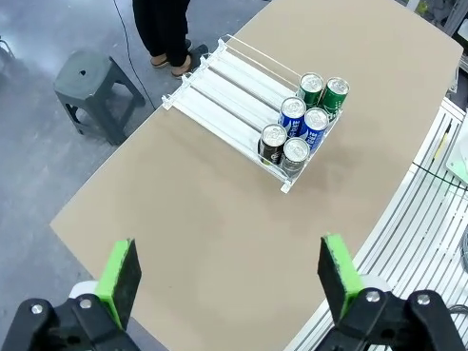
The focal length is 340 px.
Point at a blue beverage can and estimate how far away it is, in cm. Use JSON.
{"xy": [292, 107], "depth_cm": 68.9}
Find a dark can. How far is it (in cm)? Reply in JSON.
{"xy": [273, 138], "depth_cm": 68.2}
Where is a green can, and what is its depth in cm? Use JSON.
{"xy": [309, 91], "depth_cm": 70.3}
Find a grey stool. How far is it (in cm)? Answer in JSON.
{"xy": [86, 81], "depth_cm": 147.0}
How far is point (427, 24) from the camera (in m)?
0.964
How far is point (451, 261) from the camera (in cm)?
78.8
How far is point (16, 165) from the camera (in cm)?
175.8
